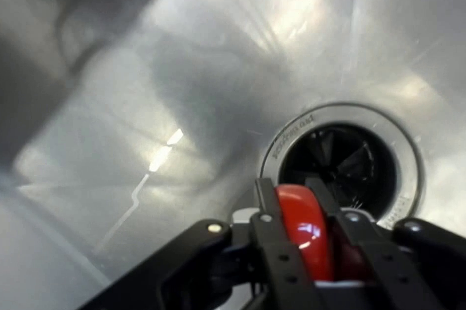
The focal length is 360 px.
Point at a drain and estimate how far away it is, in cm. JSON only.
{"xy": [343, 146], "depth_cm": 27.8}
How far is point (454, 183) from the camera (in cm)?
26.5
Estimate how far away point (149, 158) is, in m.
0.267
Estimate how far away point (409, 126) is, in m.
0.259
